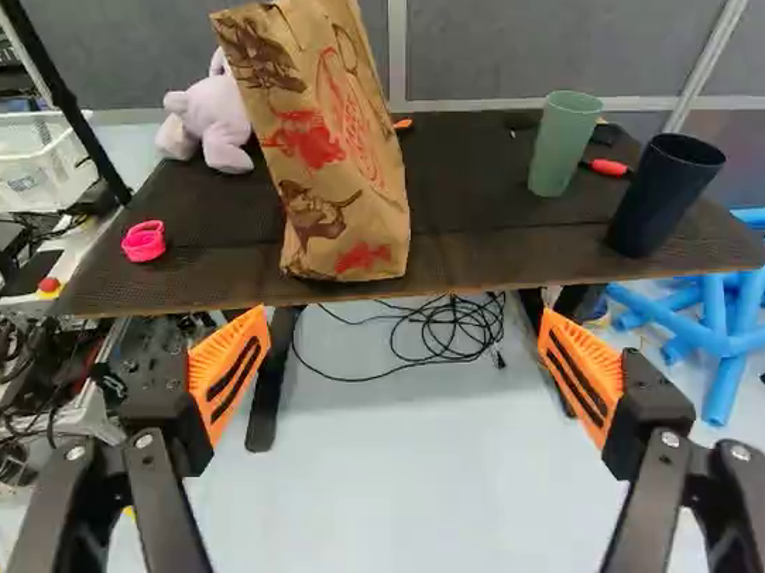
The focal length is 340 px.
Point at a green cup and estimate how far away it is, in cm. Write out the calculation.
Position in the image: (563, 143)
Edges: (550, 198), (577, 93)
Apparent span = √((577 − 550)² + (198 − 93)²) = 108 px
True span ≈ 18.4 cm
Depth = focal length × true span ÷ apparent span = 340 × 18.4 ÷ 108 = 57.9 cm
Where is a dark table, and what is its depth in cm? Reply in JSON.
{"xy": [469, 227], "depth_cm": 57.0}
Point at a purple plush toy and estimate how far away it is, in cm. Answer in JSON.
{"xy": [213, 117], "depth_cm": 63.4}
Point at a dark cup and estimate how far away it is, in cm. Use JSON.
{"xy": [665, 194], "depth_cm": 45.4}
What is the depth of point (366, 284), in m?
0.48
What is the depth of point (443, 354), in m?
1.12
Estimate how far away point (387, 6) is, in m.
0.80
